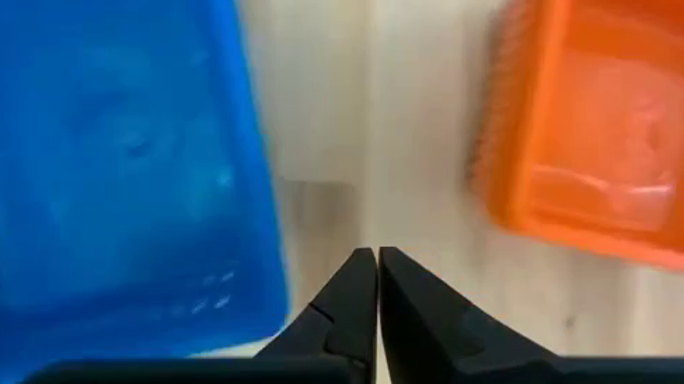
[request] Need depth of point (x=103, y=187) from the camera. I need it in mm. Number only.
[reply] 172
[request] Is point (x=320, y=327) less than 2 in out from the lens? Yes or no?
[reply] no
